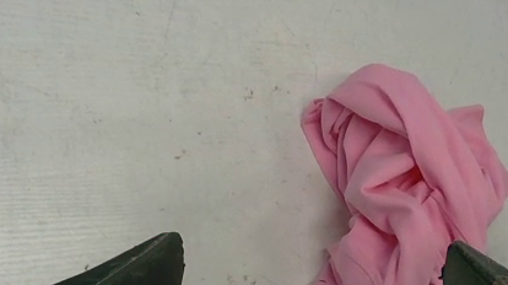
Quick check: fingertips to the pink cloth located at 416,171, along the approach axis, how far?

15 centimeters

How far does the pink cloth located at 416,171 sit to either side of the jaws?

right by 7 centimeters

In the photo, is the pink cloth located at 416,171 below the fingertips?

no

